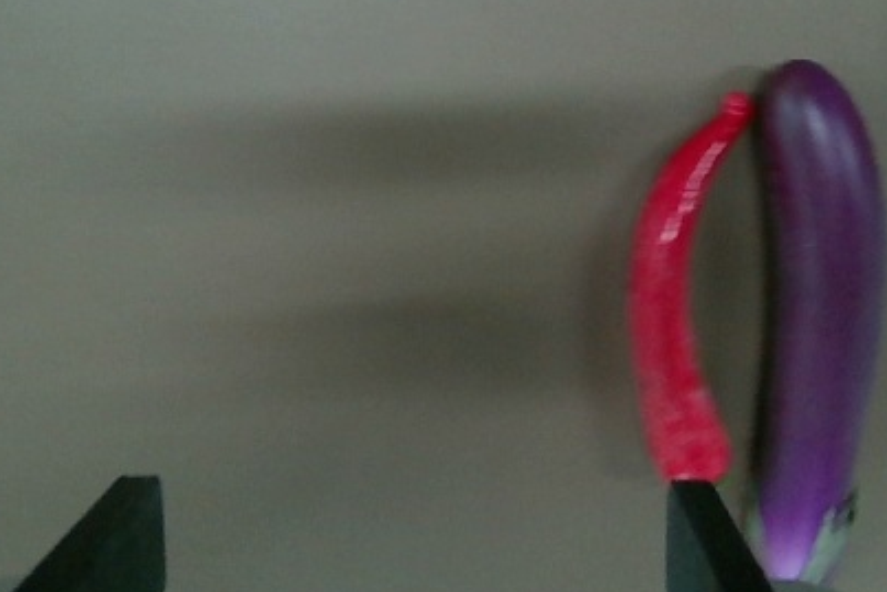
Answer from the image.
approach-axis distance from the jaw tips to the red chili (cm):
16.5
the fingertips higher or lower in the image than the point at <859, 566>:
higher
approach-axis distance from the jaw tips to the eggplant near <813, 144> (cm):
14.9
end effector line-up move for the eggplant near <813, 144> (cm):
13.4 to the right and 6.0 up
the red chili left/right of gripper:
right
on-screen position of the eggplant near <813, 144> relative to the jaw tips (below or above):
above
